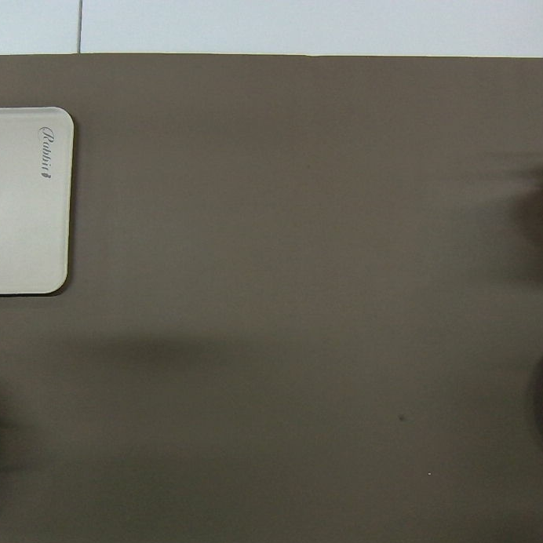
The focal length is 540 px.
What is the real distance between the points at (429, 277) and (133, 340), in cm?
48.0
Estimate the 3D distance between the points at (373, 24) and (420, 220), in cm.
34.8
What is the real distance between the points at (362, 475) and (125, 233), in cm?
53.6
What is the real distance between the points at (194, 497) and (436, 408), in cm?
39.8
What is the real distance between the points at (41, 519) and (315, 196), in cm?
65.0
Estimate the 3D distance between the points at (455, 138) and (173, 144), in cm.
46.6
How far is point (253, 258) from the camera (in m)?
0.865
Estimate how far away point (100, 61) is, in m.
0.893
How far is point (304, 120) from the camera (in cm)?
88.8
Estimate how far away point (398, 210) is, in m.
0.874
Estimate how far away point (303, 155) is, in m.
0.883
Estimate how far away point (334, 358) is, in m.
0.844
